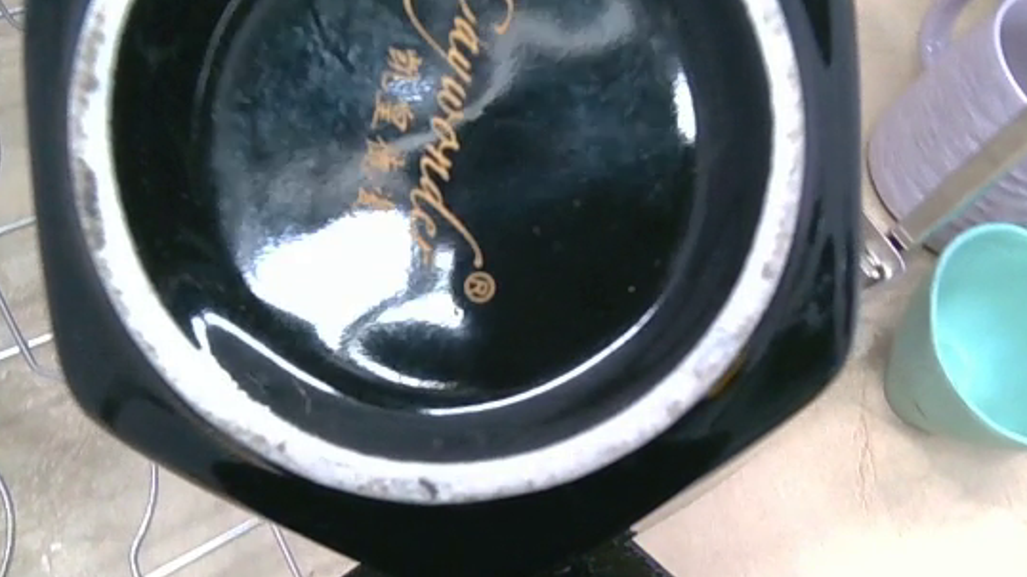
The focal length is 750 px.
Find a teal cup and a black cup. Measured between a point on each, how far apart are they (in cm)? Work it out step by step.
Teal cup: at (1006, 356), depth ≈ 32.8 cm
Black cup: at (447, 207), depth ≈ 7.7 cm
Difference in the image plane ≈ 20.9 cm
Depth difference = 32.8 - 7.7 = 25.1 cm
Straight-line distance = sqrt(difference in the image plane^2 + depth difference^2) = sqrt(20.9^2 + 25.1^2) = 32.7 cm
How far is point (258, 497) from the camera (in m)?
0.070
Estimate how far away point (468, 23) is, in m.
0.076
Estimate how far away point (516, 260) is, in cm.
7.7
